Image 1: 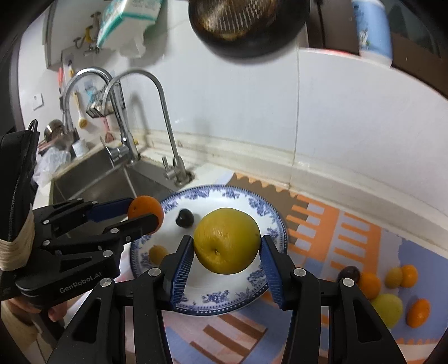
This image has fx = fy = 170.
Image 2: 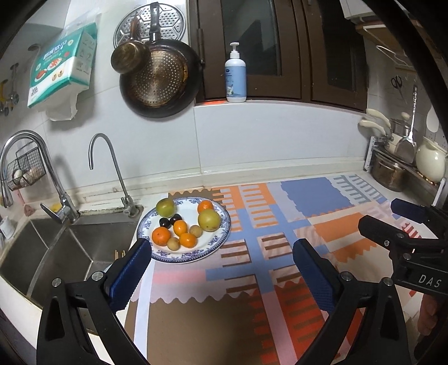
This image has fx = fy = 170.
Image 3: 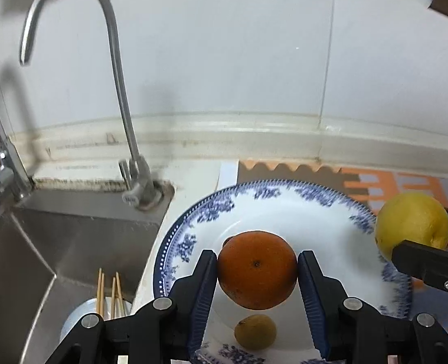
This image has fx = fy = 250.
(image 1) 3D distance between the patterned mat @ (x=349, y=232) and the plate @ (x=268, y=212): 13.5 centimetres.
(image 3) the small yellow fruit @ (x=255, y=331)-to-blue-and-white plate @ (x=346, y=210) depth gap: 9.8 centimetres.
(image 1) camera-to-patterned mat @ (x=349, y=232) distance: 20.9 centimetres.
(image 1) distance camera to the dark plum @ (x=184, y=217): 24.3 centimetres.
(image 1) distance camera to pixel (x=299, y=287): 6.5 centimetres.
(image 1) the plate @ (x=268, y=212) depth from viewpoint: 25.1 centimetres.
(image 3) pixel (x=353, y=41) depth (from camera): 24.1 centimetres.
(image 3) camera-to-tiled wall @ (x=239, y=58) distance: 28.2 centimetres.
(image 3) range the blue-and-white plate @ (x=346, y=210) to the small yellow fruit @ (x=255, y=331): 16.1 centimetres.
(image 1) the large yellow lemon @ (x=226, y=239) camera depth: 10.0 centimetres.
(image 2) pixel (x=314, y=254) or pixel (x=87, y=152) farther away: Pixel (x=87, y=152).
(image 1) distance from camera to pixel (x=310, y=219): 24.2 centimetres.
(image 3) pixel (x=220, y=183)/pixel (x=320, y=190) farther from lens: Pixel (x=220, y=183).
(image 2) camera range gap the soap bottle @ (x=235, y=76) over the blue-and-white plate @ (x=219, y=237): 5.5 centimetres.
